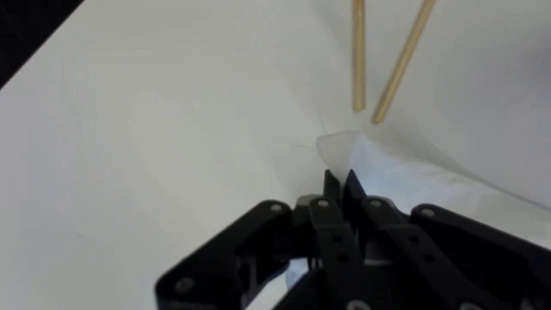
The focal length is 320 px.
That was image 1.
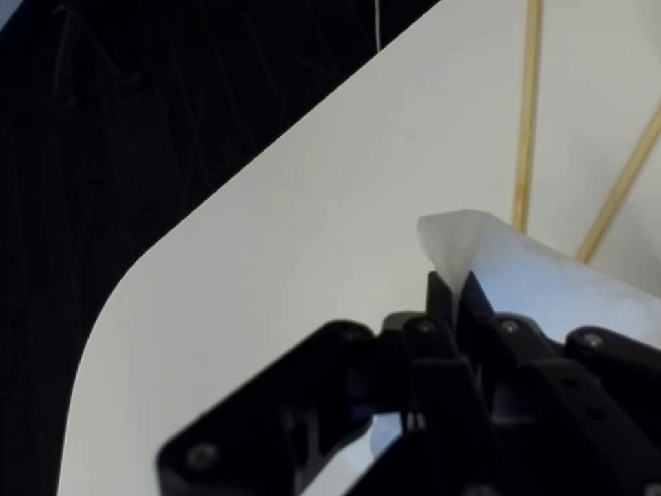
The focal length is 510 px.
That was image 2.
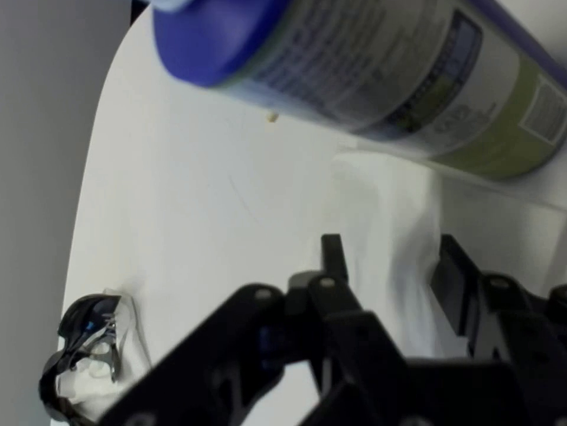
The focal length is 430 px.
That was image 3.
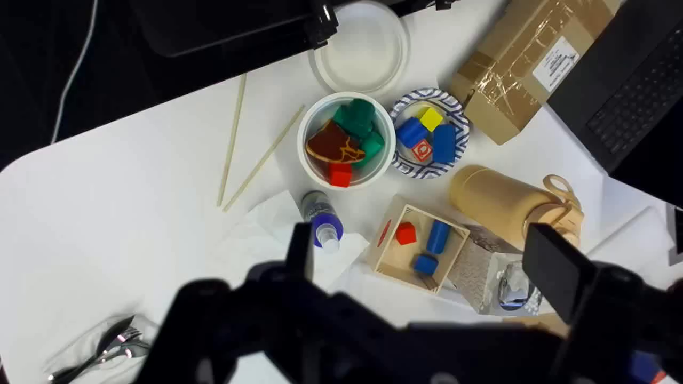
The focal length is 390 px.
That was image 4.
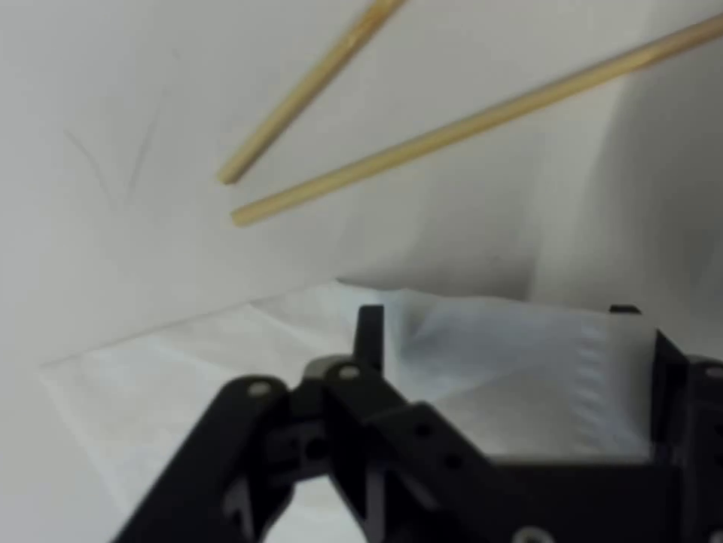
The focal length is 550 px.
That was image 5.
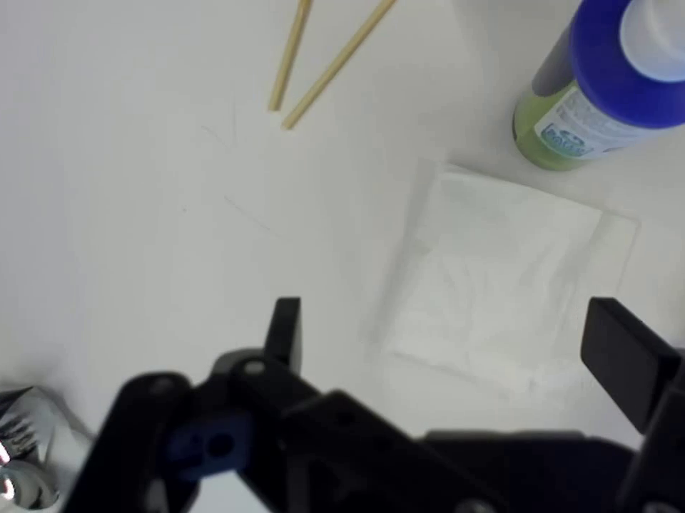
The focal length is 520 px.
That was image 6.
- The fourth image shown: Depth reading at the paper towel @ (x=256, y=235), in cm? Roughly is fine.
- 68 centimetres.
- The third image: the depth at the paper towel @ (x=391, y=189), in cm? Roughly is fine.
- 20 centimetres.
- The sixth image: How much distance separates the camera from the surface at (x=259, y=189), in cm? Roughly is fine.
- 32 centimetres.
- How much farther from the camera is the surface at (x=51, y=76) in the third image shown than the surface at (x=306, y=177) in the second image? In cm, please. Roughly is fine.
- 197 centimetres.
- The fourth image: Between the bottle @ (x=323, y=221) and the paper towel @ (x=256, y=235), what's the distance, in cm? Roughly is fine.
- 18 centimetres.
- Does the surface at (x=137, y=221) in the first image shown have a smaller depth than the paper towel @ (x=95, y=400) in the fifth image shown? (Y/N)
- N.
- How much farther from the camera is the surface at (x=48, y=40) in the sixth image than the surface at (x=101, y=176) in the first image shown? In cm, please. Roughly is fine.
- 9 centimetres.
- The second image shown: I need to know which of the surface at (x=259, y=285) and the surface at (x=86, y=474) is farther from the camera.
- The surface at (x=86, y=474).
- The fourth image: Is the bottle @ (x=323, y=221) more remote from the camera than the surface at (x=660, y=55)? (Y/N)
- N.
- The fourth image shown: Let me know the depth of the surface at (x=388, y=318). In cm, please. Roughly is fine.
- 78 centimetres.
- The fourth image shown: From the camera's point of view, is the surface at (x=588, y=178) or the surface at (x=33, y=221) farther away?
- The surface at (x=588, y=178).
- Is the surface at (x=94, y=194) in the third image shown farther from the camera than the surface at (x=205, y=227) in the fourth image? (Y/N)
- N.
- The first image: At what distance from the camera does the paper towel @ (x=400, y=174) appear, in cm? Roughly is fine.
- 20 centimetres.
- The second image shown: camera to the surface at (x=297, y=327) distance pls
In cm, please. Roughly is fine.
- 31 centimetres.
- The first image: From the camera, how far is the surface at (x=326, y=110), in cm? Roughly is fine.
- 21 centimetres.
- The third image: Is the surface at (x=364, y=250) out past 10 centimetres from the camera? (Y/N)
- Y.
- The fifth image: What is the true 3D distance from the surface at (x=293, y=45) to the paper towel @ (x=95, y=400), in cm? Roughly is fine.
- 15 centimetres.
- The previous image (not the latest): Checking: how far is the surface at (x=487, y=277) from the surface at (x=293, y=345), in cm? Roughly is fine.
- 8 centimetres.
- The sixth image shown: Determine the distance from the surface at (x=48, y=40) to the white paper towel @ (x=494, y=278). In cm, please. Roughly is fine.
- 32 centimetres.
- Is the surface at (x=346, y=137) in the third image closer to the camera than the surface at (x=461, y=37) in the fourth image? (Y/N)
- Y.
